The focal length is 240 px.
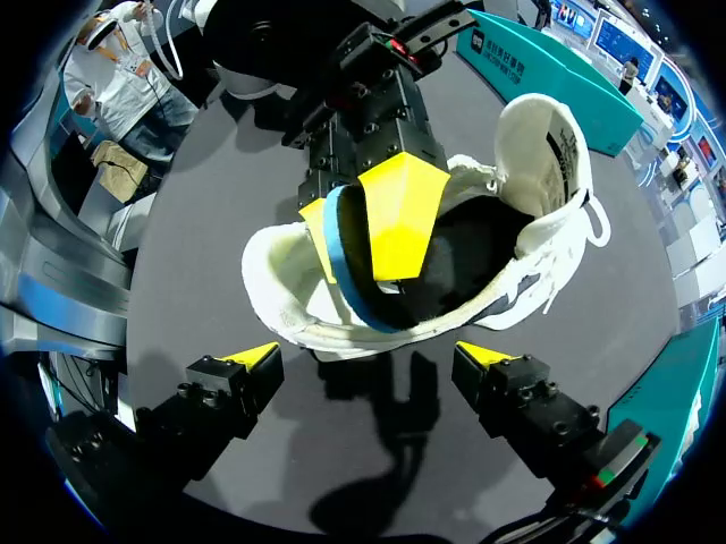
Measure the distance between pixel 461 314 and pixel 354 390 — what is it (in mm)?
122

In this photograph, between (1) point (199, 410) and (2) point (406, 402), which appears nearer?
(1) point (199, 410)

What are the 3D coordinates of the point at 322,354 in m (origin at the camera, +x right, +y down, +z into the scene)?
(-0.037, 0.076, 0.185)

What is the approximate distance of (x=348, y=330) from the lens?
0.111 meters

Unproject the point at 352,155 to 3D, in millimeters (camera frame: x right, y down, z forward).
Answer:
(-7, -49, 103)

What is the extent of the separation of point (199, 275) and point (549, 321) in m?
0.367

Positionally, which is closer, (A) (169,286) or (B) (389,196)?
(B) (389,196)

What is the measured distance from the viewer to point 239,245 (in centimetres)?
22.6

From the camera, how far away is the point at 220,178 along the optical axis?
0.264 meters

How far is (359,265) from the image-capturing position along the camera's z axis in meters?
0.082

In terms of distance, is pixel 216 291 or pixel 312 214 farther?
pixel 216 291

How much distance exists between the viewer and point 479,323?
0.179m

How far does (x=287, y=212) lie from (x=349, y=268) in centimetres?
18.3

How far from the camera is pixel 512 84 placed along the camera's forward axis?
27.1 cm

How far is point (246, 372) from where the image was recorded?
0.238ft

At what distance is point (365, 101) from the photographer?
3.15 inches

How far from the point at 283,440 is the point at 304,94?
0.254 m

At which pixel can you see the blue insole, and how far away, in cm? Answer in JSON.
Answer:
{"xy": [343, 269], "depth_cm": 7.9}
